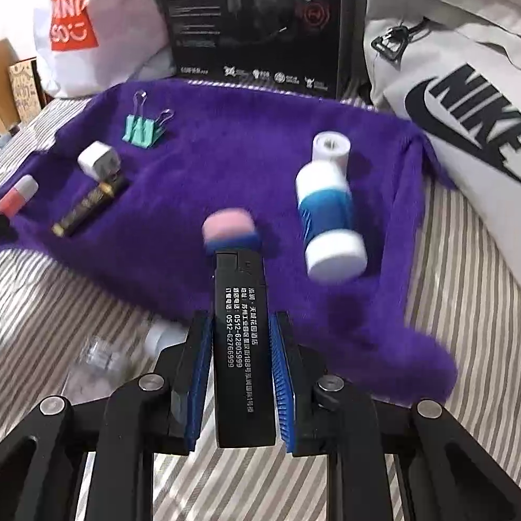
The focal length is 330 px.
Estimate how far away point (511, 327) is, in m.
0.162
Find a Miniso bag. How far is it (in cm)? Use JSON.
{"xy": [98, 18], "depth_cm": 27.8}
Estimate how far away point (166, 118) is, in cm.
31.7
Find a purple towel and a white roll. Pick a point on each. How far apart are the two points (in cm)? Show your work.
Purple towel: pixel (233, 146), depth ≈ 28.4 cm
White roll: pixel (333, 146), depth ≈ 23.2 cm
Gap across the image ≈ 7.8 cm
Depth gap = 28.4 − 23.2 = 5.2 cm
Straight-line distance = √(gap across the image² + depth gap²) = √(7.8² + 5.2²) = 9.4 cm
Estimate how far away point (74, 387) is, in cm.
15.0
